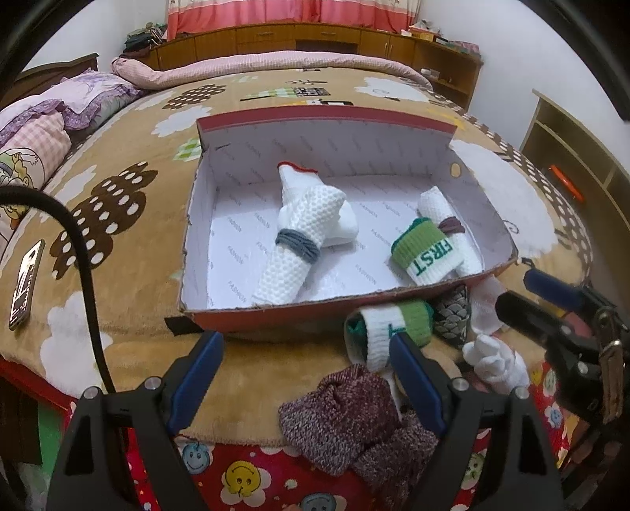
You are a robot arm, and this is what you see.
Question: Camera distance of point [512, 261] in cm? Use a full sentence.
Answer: Relative to the camera, point [512, 261] sits at a depth of 15.5cm.

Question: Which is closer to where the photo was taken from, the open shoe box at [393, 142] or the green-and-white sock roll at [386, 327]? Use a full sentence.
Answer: Of the open shoe box at [393, 142] and the green-and-white sock roll at [386, 327], nearest the camera position is the green-and-white sock roll.

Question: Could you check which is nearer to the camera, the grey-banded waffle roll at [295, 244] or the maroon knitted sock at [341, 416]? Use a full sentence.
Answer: Between the grey-banded waffle roll at [295, 244] and the maroon knitted sock at [341, 416], the one more in the foreground is the maroon knitted sock.

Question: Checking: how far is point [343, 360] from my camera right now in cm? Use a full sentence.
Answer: The depth of point [343, 360] is 16.5cm.

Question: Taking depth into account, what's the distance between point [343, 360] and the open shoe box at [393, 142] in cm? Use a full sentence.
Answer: From point [343, 360] to the open shoe box at [393, 142] it is 22.2cm.

